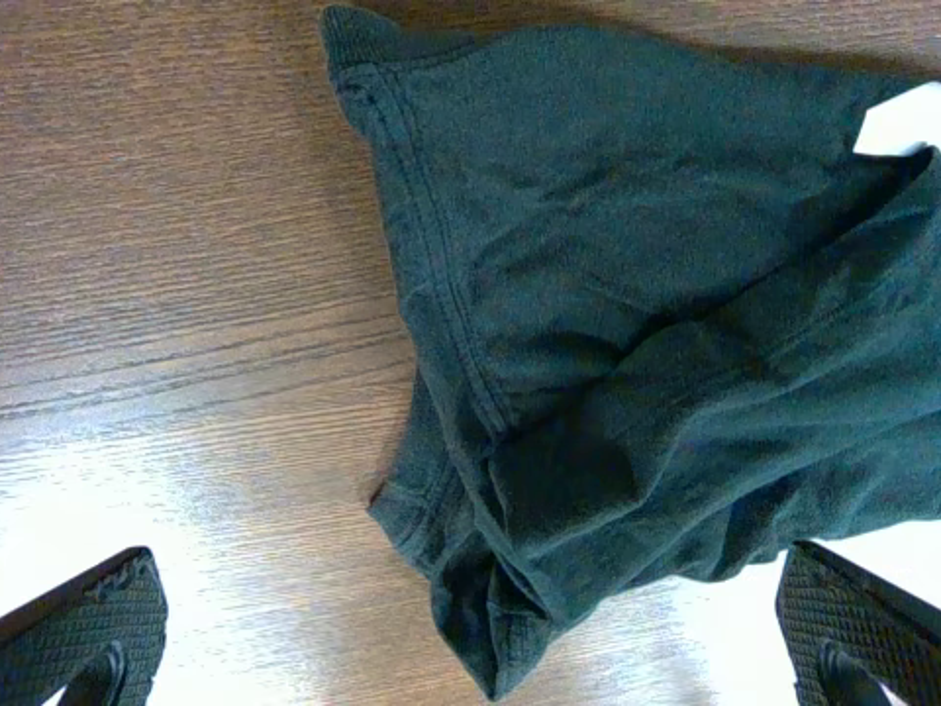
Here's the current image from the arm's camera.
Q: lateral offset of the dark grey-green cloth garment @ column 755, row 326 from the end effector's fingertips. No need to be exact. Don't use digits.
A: right: eighty-nine millimetres
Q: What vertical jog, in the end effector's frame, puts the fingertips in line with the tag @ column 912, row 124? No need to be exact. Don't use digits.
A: up: fifty millimetres
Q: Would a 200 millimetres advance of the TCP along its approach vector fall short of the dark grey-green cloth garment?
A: no
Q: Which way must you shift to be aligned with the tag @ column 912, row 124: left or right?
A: right
